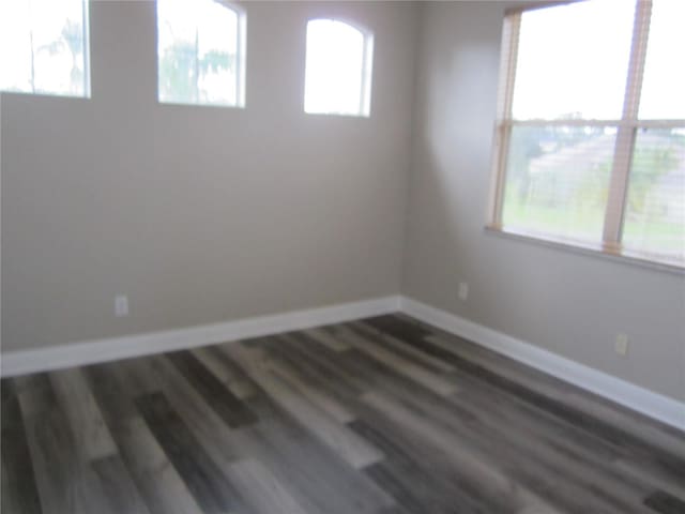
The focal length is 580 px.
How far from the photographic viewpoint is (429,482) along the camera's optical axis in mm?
2504

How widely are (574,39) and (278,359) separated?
2.68 meters

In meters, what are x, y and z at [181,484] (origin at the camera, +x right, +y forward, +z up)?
(-0.67, 2.40, -0.95)

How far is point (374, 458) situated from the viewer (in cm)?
267

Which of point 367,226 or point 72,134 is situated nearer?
point 72,134

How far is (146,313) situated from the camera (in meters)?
3.72

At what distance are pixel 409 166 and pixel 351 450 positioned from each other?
2.62 meters

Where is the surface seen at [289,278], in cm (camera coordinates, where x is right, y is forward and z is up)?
(-39, 427, -16)

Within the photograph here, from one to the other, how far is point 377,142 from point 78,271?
233 centimetres

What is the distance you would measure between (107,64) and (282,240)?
5.24 feet

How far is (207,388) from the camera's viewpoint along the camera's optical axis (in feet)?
10.8

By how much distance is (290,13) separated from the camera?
3.86 metres

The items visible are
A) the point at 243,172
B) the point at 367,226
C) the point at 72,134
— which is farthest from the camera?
the point at 367,226

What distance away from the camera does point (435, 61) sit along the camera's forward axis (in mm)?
4383

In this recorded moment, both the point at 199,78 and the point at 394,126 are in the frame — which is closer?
the point at 199,78

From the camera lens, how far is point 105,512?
222 centimetres

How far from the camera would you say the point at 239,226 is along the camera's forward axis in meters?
3.96

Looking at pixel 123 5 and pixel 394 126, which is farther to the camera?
pixel 394 126

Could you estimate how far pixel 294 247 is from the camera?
167 inches

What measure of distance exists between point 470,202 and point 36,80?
2866 mm

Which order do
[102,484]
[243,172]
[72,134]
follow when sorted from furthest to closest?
1. [243,172]
2. [72,134]
3. [102,484]

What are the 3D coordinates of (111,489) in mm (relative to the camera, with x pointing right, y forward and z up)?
(-941, 2355, -950)

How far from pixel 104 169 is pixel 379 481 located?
2.34 meters
